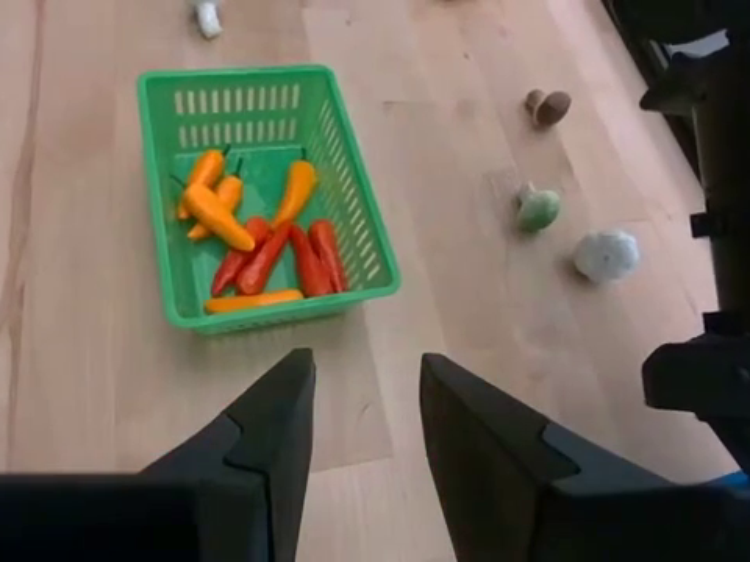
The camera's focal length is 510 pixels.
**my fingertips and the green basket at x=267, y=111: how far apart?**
~24.6cm

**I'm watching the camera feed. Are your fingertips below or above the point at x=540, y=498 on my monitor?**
above

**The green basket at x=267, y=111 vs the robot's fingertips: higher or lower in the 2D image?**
higher

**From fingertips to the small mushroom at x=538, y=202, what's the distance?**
~26.9cm

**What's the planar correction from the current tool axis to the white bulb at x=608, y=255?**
16.9cm right, 4.1cm down

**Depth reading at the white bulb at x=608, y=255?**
~32.4cm

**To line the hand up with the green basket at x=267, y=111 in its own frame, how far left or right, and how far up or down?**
4.8cm left, 4.5cm up

